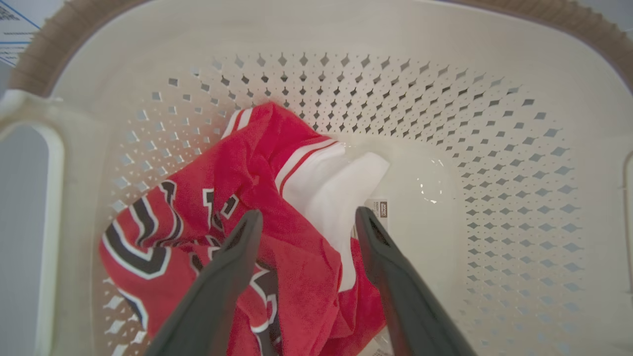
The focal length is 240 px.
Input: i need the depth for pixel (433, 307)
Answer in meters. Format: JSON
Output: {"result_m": 0.060}
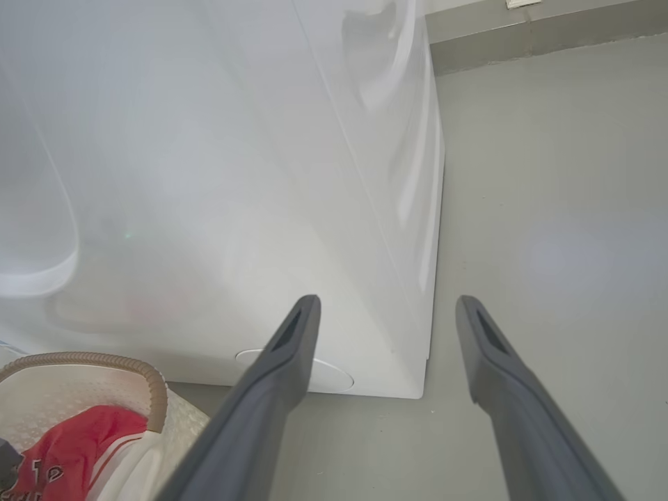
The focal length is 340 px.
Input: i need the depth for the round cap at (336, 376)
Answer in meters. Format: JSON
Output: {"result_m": 0.278}
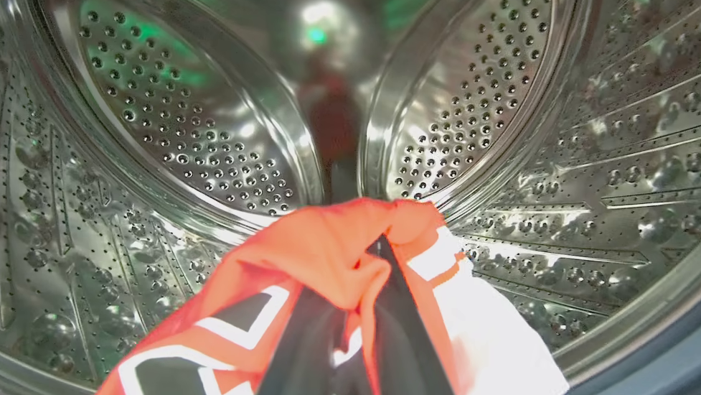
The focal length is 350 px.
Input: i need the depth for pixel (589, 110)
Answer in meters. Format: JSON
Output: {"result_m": 0.296}
